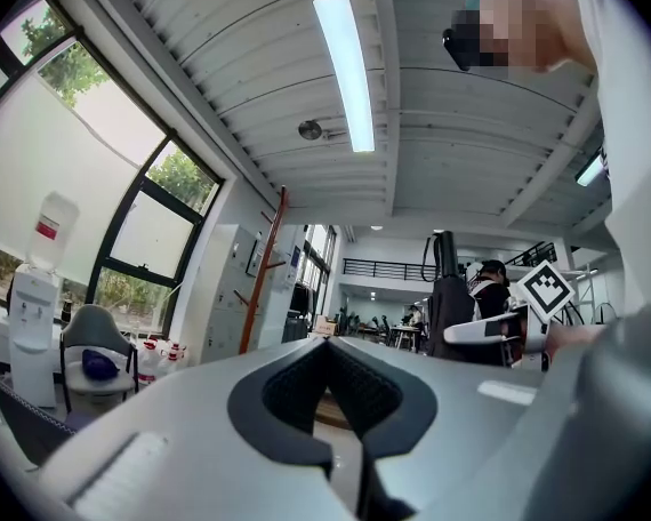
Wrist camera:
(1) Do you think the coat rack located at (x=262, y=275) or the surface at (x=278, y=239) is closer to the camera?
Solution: the coat rack located at (x=262, y=275)
